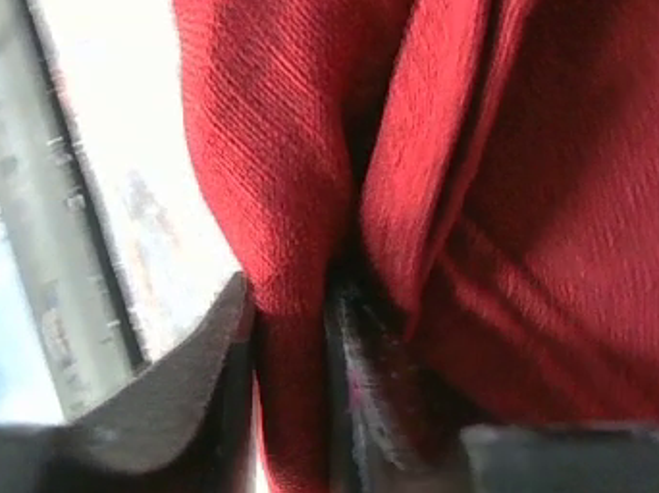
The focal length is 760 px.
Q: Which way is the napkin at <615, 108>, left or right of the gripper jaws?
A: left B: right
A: B
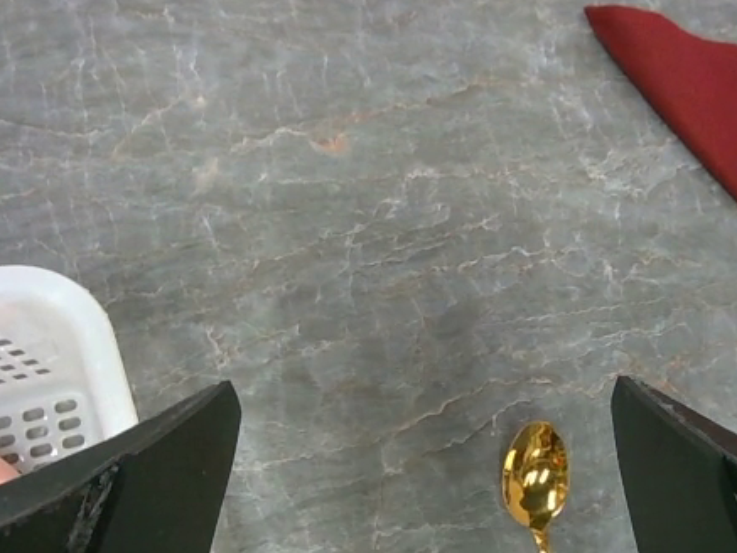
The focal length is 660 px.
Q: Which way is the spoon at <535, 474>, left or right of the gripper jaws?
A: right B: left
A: A
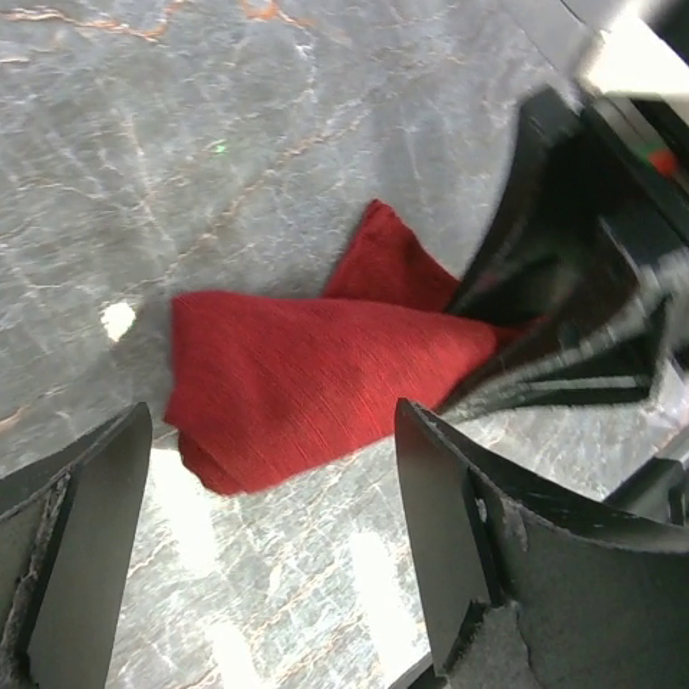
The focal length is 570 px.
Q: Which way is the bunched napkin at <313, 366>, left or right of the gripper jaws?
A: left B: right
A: B
